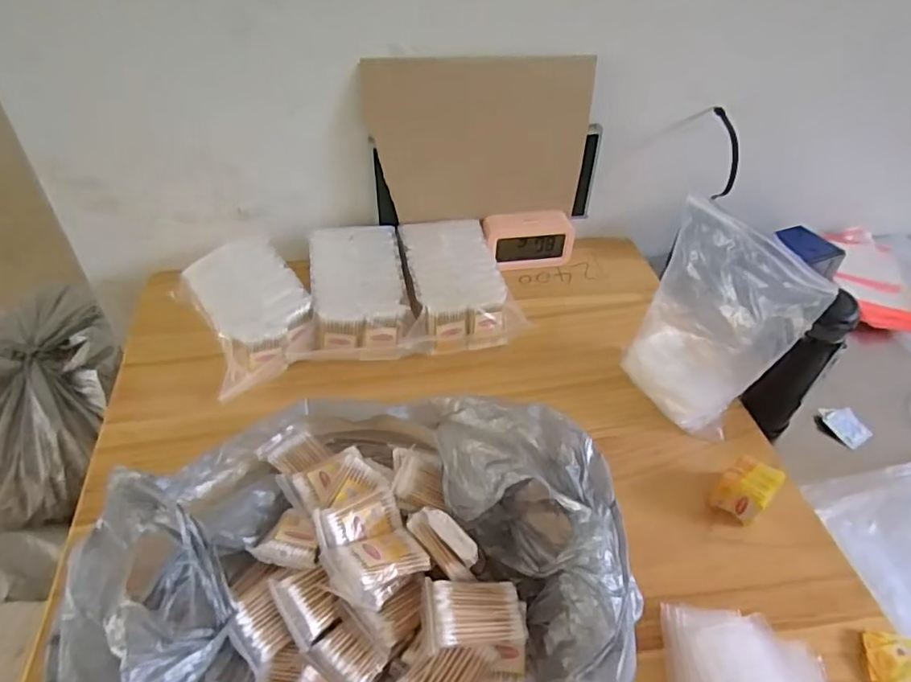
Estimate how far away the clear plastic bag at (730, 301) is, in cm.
67.8
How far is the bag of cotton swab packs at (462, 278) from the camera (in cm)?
84.7
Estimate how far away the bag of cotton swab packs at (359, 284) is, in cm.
82.6
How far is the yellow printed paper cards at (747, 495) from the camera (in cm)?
63.3
